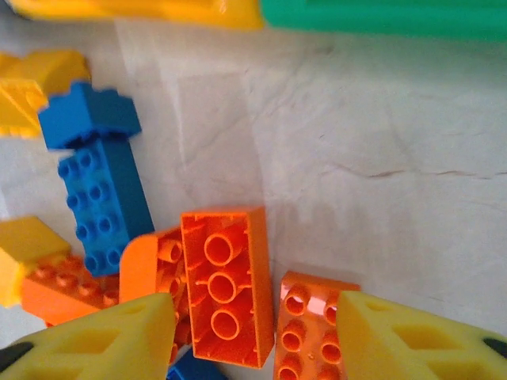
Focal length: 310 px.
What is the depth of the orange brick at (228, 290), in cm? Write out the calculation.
Physical size: about 6.4 cm
Opposite edges: (222, 210), (235, 363)
Apparent size = sqrt((235 - 222)^2 + (363 - 210)^2) = 154 px
Distance = focal length * physical size / apparent size = 310 * 6.4 / 154 = 12.9 cm
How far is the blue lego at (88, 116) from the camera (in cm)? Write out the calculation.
Physical size: about 2.6 cm
Opposite edges: (81, 82), (93, 140)
Apparent size = sqrt((93 - 81)^2 + (140 - 82)^2) = 59 px
Distance = focal length * physical size / apparent size = 310 * 2.6 / 59 = 13.7 cm
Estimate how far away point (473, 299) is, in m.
0.113
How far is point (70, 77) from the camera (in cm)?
15.9
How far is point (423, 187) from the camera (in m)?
0.116
